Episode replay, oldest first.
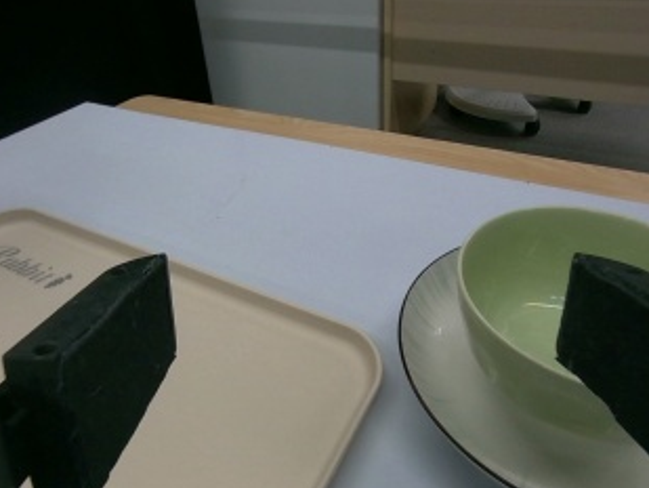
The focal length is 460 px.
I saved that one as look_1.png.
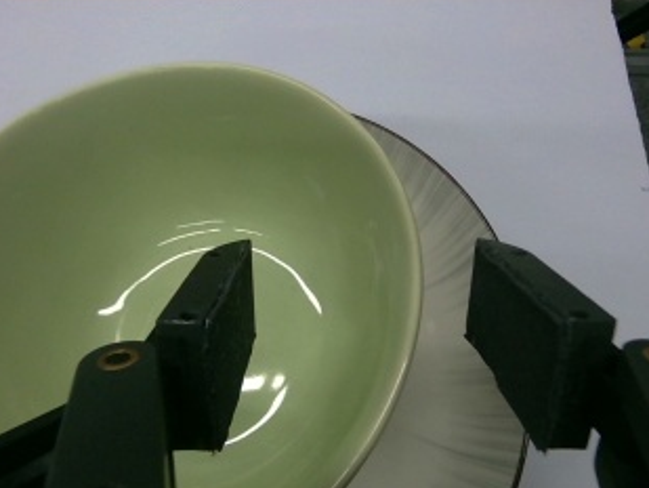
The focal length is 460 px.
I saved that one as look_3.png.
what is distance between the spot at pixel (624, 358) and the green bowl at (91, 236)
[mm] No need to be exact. 140 mm
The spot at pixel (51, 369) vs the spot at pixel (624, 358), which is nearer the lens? the spot at pixel (624, 358)
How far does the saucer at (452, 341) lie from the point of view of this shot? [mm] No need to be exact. 136 mm
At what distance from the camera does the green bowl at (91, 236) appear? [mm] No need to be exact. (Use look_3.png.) 141 mm
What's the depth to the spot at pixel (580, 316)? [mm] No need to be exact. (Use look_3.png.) 69 mm
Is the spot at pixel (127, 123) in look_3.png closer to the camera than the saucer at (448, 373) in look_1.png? yes
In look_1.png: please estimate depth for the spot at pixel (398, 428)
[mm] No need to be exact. 229 mm
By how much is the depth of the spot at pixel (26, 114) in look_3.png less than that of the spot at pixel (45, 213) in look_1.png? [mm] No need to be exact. 275 mm
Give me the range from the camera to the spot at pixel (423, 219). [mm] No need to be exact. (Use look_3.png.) 149 mm
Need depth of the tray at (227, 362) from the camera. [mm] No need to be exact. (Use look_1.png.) 264 mm
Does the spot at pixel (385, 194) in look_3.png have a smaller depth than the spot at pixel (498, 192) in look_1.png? yes
